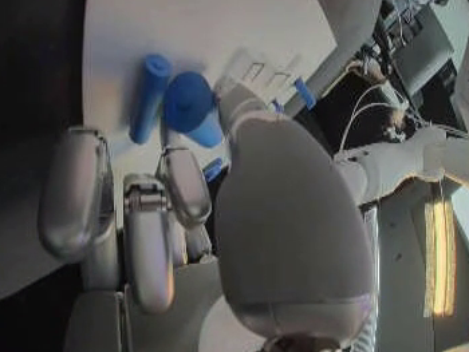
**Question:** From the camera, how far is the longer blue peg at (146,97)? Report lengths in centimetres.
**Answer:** 8.6 cm

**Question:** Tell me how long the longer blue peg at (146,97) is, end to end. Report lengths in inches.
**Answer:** 1.9 in

